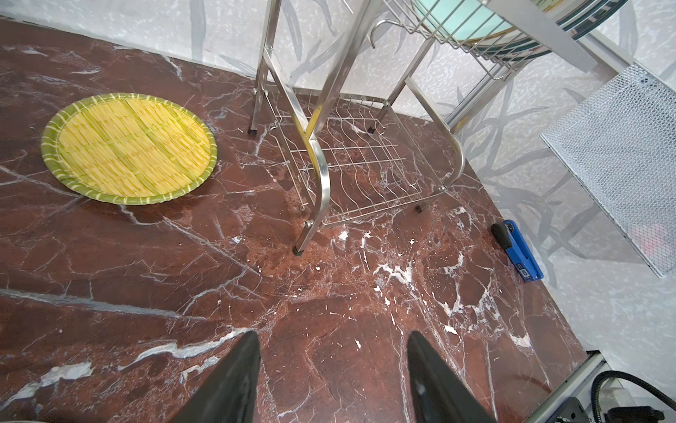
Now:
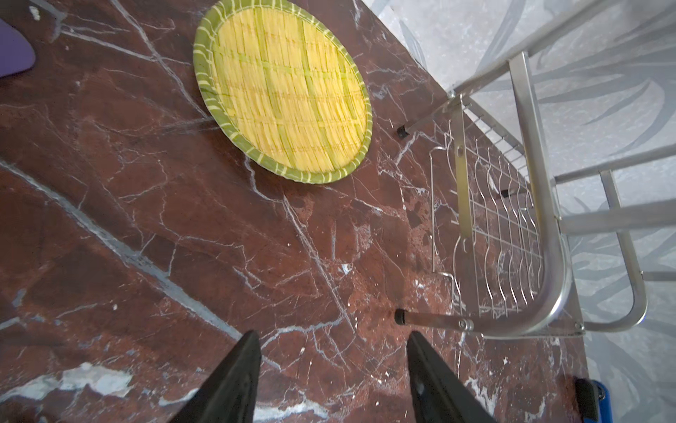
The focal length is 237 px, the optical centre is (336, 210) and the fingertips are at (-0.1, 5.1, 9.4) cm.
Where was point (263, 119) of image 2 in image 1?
[122, 176]
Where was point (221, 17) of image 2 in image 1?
[56, 130]
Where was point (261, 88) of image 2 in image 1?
[112, 158]
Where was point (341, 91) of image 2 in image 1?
[181, 129]
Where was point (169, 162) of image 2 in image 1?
[61, 235]
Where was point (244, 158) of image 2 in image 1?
[119, 207]
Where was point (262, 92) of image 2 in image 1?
[114, 160]
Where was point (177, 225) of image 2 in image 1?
[86, 268]
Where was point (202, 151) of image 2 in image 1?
[84, 217]
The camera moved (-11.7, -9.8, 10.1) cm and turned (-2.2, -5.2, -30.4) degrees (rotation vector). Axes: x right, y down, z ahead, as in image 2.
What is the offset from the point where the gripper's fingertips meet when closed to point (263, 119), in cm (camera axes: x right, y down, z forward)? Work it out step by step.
Match in image 1: (122, 176)
Lens distortion: small
Corrected for the turn = (122, 176) rotated by (2.2, 5.2, 30.4) degrees = (200, 77)
Parallax in x = 200 - 263 = -63 px
Pixels from centre = 200 - 336 = -136 px
Depth = (focal length * move right - pixels from centre * move ahead) / parallax = (237 * (-11.7) - (-136) * 10.1) / (-63) = (-2772.9 - (-1373.6)) / (-63) = -1399.3 / (-63) = 22.2 cm
Right of the camera ≈ -6.8 cm
Down from the camera ≈ -8.0 cm
Offset = (right, down, depth) - fingertips = (-6.8, -8.0, 22.2) - (-0.1, 5.1, 9.4) = (-6.7, -13.1, 12.8) cm
Would the fingertips close on that exact spot? no
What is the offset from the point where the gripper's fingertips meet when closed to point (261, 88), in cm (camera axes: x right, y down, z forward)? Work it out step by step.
Match in image 1: (112, 158)
Lens distortion: small
Corrected for the turn = (112, 158) rotated by (2.2, 5.2, 30.4) degrees = (200, 57)
Parallax in x = 200 - 261 = -61 px
Pixels from centre = 200 - 336 = -136 px
Depth = (focal length * move right - pixels from centre * move ahead) / parallax = (237 * (-11.7) - (-136) * 10.1) / (-61) = (-2772.9 - (-1373.6)) / (-61) = -1399.3 / (-61) = 22.9 cm
Right of the camera ≈ -7.4 cm
Down from the camera ≈ -11.1 cm
Offset = (right, down, depth) - fingertips = (-7.4, -11.1, 22.9) - (-0.1, 5.1, 9.4) = (-7.3, -16.2, 13.5) cm
Would the fingertips close on that exact spot? no
